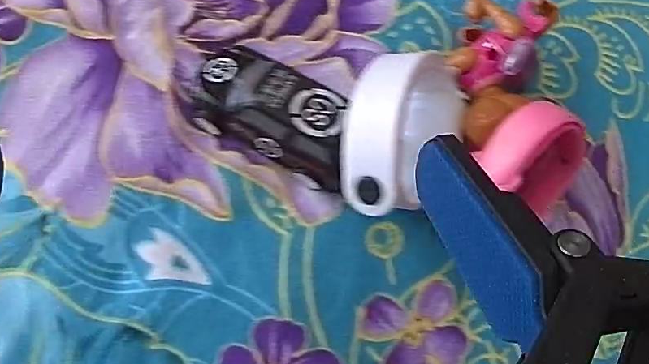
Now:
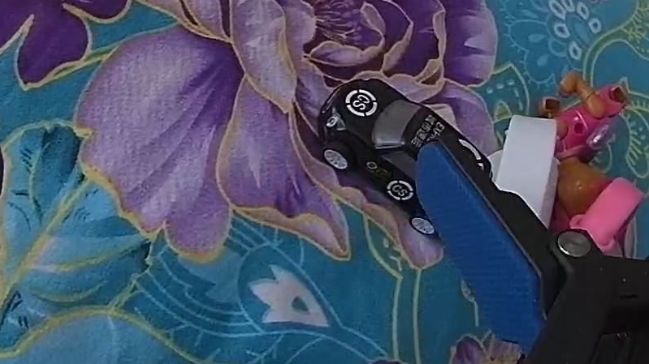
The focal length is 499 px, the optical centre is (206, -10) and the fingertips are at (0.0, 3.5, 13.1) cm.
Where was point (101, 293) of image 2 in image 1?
[13, 258]
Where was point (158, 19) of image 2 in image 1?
[54, 32]
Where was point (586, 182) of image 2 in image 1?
[489, 113]
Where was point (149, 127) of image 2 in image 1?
[48, 120]
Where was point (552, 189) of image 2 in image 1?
[457, 129]
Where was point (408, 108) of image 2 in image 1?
[264, 67]
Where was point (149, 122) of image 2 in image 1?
[48, 116]
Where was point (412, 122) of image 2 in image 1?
[261, 80]
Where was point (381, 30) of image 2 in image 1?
out of view
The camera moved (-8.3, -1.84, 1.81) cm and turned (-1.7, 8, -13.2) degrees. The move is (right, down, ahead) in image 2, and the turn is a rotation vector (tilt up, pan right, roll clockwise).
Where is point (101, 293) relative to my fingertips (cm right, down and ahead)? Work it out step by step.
In image 1: (13, 258)
Lens distortion: too large to triangulate
Depth by eye ≈ 13.1 cm
Right of the camera ≈ -3.2 cm
Down from the camera ≈ 9.3 cm
From the fingertips = (right, down, depth) - fingertips = (-3.2, 9.3, 13.1) - (0.0, 3.5, 13.1) = (-3.2, 5.8, 0.0) cm
Would closing now pinch that exact spot? no
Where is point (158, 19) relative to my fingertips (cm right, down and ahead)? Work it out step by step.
In image 1: (54, 32)
Lens distortion: small
Without the rotation = (54, 32) rotated by (1.7, -8, 13.2) degrees = (-30, -27)
Parallax in x = -30 - 158 = -188 px
Pixels from centre = -30 - 206 = -236 px
Depth = (focal length · move right - pixels from centre · move ahead) / parallax = (499 · (-8.3) - (-236) · 1.81) / (-188) = (-4141.7 - (-427.16)) / (-188) = -3714.54 / (-188) = 19.8 cm
Right of the camera = (x - centre x) · depth / focal length = (158 - 206) · 19.8 / 499 = -1.9 cm
Down from the camera = (y - centre y) · depth / focal length = (19 - (-10)) · 19.8 / 499 = 1.2 cm
From the fingertips = (right, down, depth) - fingertips = (-1.9, 1.2, 19.8) - (0.0, 3.5, 13.1) = (-1.9, -2.3, 6.7) cm
Would closing now pinch that exact spot? no
